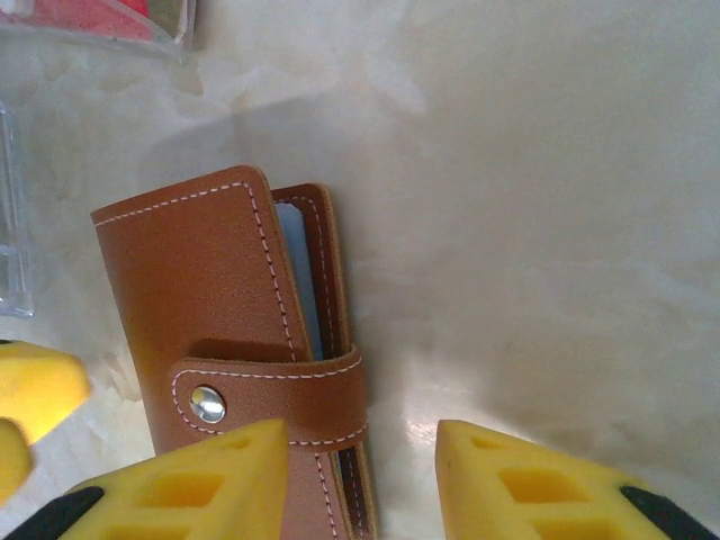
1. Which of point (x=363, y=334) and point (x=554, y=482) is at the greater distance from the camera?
Point (x=363, y=334).
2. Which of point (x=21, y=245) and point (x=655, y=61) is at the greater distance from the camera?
Point (x=21, y=245).
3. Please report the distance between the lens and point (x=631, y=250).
8.2 cm.
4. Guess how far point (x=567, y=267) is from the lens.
8.8 cm.
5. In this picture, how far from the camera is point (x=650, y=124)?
7.7 cm.
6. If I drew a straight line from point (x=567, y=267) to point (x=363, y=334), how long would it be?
5.2 cm.
